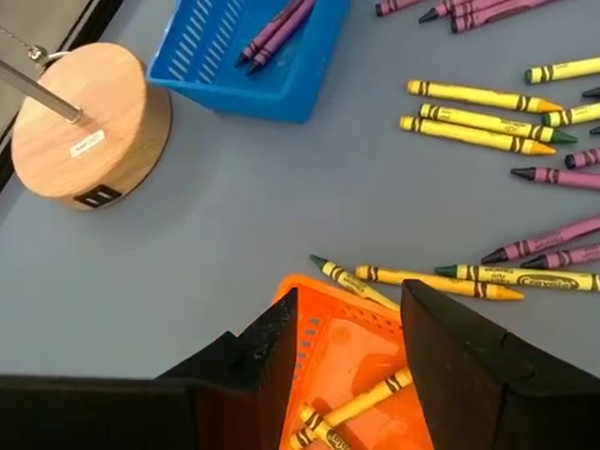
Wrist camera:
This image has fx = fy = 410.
[INFO] farthest of the spot at pixel <341, 131> and the orange tray located at <336, 388>: The spot at pixel <341, 131>.
[INFO] farther from camera (the spot at pixel <310, 156> vs the spot at pixel <545, 259>): The spot at pixel <310, 156>.
[INFO] farther one between the spot at pixel <308, 345> and the spot at pixel <151, 325>: The spot at pixel <151, 325>.
[INFO] which farther the spot at pixel <480, 274> or the spot at pixel <236, 178>: The spot at pixel <236, 178>.
